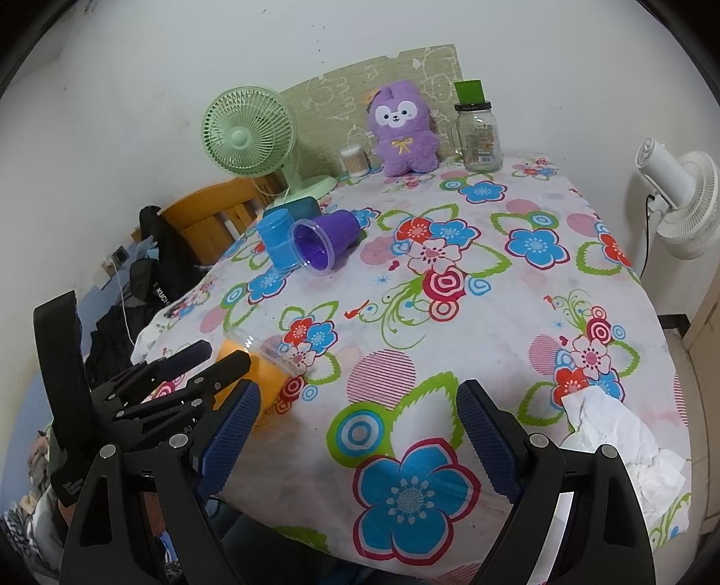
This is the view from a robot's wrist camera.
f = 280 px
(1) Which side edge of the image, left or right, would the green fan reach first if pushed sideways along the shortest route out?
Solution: left
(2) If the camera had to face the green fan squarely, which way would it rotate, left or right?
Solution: left
